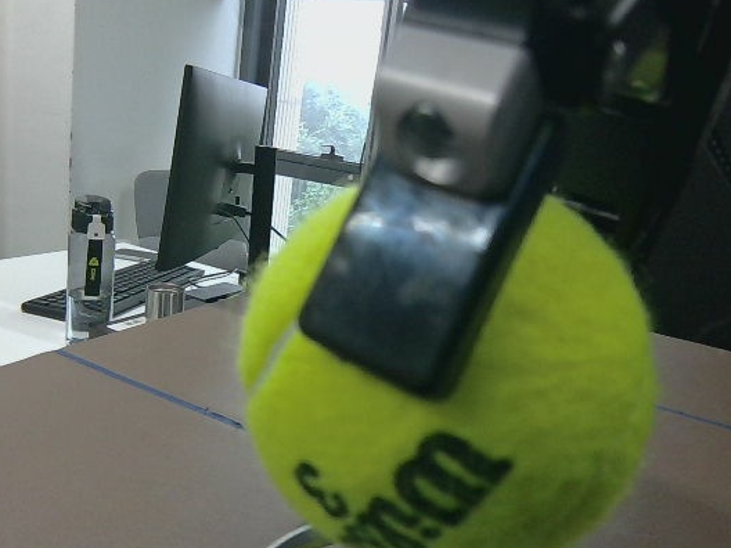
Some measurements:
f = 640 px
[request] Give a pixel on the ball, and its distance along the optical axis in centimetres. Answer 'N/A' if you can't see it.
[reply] (450, 417), 8.3 cm
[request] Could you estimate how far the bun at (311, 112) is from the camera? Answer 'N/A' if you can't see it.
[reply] N/A
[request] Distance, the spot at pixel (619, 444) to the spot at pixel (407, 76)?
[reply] About 5.7 cm
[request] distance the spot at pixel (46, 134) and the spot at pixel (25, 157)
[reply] About 12.9 cm
